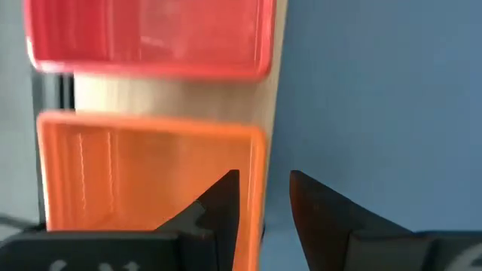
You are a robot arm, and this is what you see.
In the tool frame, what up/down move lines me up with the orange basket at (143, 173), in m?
0.065 m down
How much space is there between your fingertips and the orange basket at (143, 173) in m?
around 0.183 m
